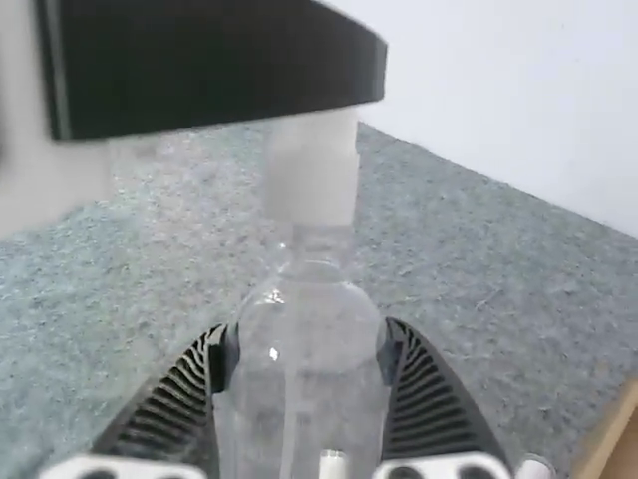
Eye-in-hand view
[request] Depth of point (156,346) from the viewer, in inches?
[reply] 11.5 in
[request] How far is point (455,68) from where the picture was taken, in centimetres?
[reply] 46.0 cm
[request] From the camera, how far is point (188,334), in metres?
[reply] 0.297 m
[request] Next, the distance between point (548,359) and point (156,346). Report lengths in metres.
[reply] 0.255 m
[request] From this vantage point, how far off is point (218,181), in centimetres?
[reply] 42.3 cm
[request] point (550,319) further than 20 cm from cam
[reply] Yes
